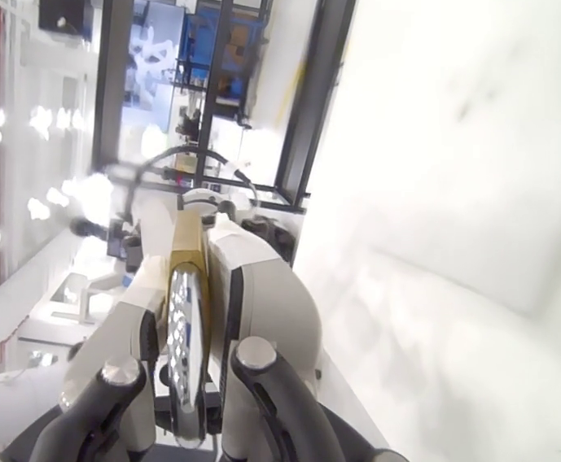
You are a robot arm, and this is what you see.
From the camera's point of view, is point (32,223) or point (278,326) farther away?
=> The more distant is point (32,223).
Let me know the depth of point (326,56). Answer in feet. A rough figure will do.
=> About 5 feet from the camera.
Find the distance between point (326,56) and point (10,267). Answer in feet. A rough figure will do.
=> Looks like 18 feet.
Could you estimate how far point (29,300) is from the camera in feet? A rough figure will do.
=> I'd estimate 17 feet.
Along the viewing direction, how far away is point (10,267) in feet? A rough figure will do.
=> Maybe 17 feet.
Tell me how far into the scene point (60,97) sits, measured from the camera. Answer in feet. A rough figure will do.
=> Close to 17 feet.
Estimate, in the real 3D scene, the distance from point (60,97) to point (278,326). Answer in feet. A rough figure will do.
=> approx 21 feet
